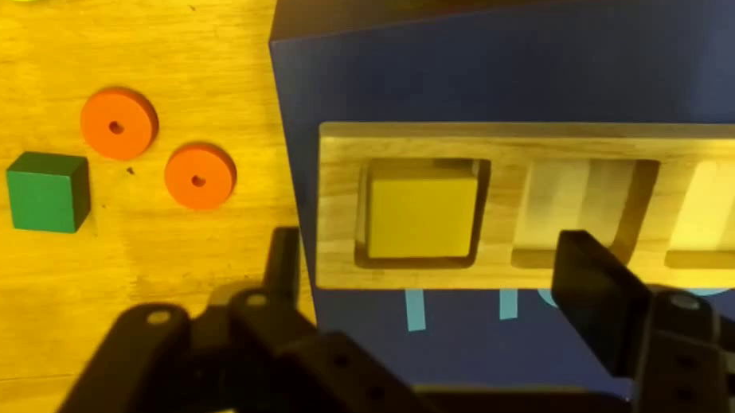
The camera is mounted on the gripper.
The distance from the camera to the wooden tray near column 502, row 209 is 183 mm.
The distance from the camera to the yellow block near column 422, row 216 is 182 mm.
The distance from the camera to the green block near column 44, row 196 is 282 mm.
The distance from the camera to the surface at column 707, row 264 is 206 mm.
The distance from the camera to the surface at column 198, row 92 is 288 mm.
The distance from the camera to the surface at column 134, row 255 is 330 mm.
